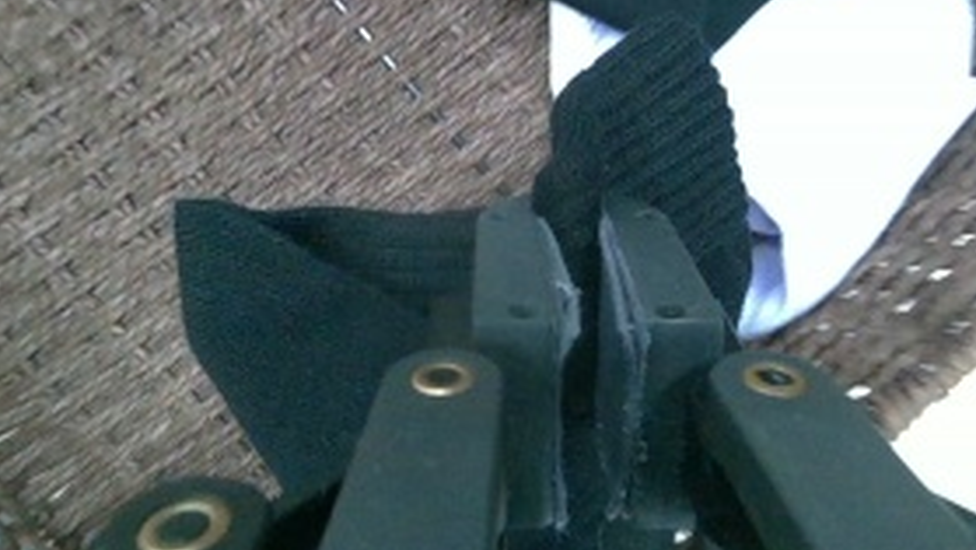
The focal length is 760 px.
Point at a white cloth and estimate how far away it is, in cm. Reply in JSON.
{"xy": [855, 92], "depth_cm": 22.9}
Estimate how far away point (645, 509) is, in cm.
8.3
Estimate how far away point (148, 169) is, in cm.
24.8
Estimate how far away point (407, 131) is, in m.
0.256
